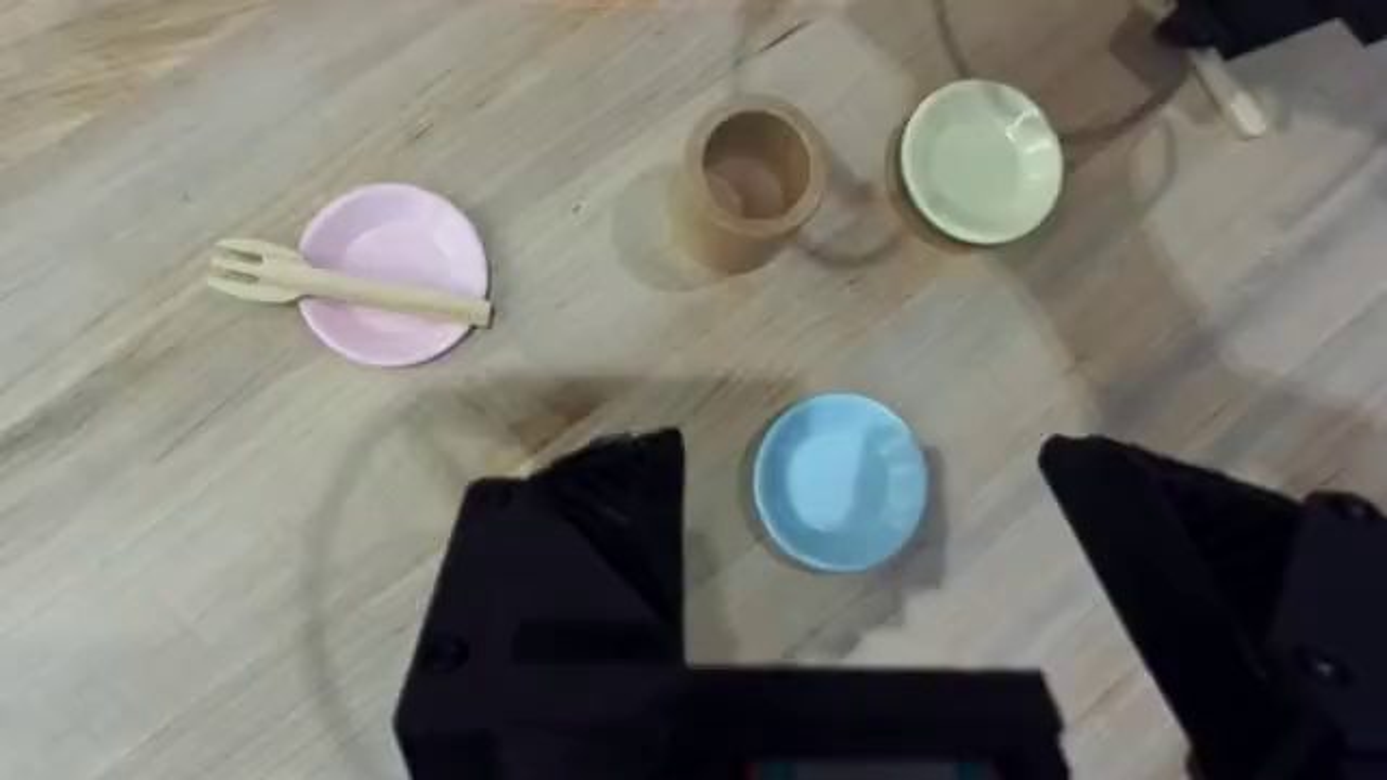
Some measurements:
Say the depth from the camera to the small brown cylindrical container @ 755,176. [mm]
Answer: Around 359 millimetres.
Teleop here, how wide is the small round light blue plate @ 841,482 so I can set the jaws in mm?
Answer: Around 80 millimetres.
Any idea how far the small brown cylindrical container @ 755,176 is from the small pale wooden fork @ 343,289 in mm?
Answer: Around 185 millimetres.
